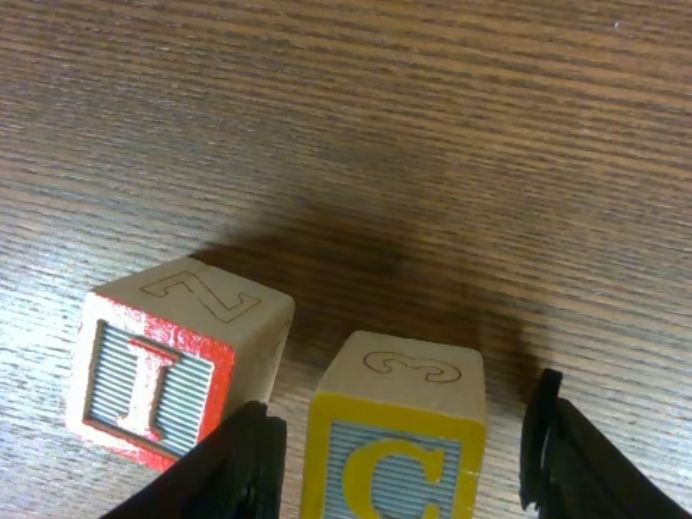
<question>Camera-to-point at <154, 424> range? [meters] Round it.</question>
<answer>approx. 0.09 m</answer>
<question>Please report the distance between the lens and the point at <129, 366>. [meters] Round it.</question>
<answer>approx. 0.09 m</answer>
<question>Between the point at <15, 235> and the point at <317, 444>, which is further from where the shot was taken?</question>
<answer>the point at <15, 235></answer>
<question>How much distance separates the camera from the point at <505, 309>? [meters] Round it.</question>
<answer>approx. 0.10 m</answer>
